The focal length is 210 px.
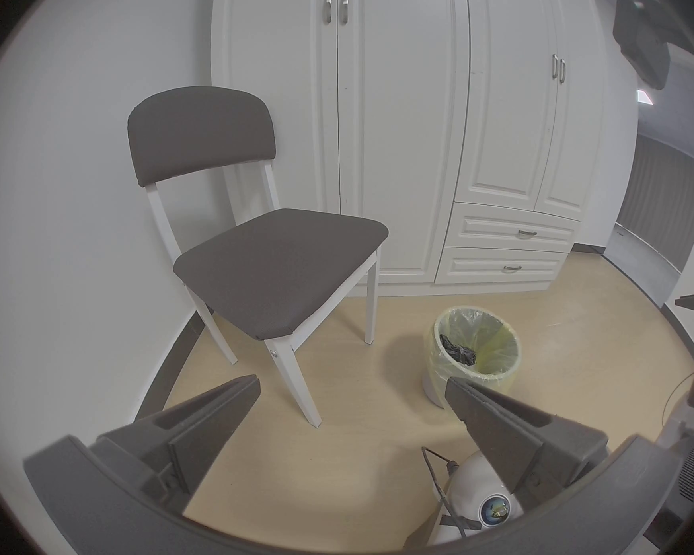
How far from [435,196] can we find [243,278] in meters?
0.64

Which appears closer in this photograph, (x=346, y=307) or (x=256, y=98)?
(x=256, y=98)

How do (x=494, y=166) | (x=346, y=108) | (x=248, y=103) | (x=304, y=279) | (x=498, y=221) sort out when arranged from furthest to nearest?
(x=498, y=221), (x=494, y=166), (x=346, y=108), (x=248, y=103), (x=304, y=279)

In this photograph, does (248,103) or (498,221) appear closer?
(248,103)

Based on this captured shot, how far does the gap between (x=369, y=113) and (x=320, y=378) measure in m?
0.82

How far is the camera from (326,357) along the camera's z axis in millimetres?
676

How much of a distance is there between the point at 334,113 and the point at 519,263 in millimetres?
989

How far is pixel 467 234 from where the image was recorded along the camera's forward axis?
0.72 meters

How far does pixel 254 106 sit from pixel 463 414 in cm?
70.8

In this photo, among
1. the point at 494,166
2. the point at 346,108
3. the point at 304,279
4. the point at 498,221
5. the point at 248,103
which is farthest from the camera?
the point at 498,221

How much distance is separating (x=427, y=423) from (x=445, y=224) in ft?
2.18

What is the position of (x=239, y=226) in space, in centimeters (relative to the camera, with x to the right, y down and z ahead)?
(-28.5, -13.6, 50.6)

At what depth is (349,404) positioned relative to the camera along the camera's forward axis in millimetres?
541

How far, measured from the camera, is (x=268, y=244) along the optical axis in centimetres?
40.3

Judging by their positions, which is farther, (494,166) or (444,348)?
(494,166)

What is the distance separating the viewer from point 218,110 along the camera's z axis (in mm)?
357

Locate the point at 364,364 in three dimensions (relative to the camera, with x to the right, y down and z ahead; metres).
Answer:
(0.058, 0.289, 0.652)

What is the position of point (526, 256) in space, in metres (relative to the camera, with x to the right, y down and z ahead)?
(0.840, -0.100, 0.769)

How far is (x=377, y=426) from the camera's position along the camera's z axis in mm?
487

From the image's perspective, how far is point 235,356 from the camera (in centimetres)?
66.6

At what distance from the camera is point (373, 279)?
55.6 cm

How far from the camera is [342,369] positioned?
2.094 ft

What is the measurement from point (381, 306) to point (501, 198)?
654 mm
